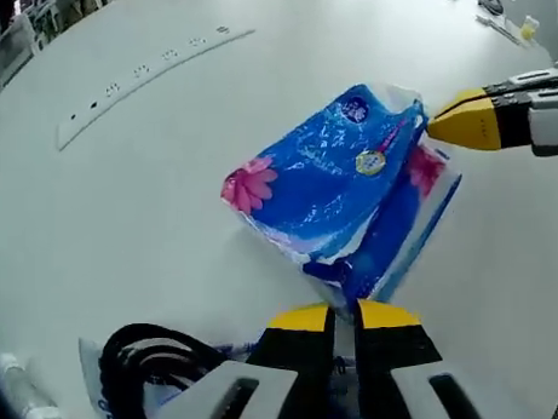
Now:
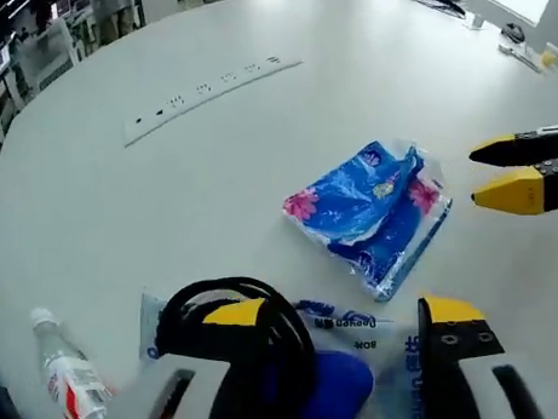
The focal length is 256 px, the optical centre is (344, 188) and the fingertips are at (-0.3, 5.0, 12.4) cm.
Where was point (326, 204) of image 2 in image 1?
[287, 184]
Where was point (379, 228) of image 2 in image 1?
[367, 229]
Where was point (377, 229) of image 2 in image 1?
[364, 232]
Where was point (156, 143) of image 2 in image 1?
[92, 140]
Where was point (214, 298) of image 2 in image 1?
[152, 344]
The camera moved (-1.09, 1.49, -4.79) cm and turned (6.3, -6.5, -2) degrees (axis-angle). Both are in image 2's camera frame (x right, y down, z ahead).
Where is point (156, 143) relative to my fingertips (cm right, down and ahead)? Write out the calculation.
In image 1: (92, 140)
Lens distortion: too large to triangulate
Depth by eye ~ 23.2 cm
Right of the camera ~ -21.6 cm
Down from the camera ~ -5.1 cm
From the fingertips = (right, down, depth) - fingertips = (-21.6, -5.1, 23.2) - (-0.3, 5.0, 12.4) = (-21.3, -10.1, 10.8) cm
Between the fingers? no
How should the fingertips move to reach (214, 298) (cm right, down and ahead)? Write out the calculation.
In image 1: (152, 344)
Lens distortion: too large to triangulate
Depth by eye ~ 15.0 cm
Right of the camera ~ -9.1 cm
Down from the camera ~ 7.7 cm
From the fingertips = (right, down, depth) - fingertips = (-9.1, 7.7, 15.0) - (-0.3, 5.0, 12.4) = (-8.8, 2.7, 2.6) cm
Between the fingers? no
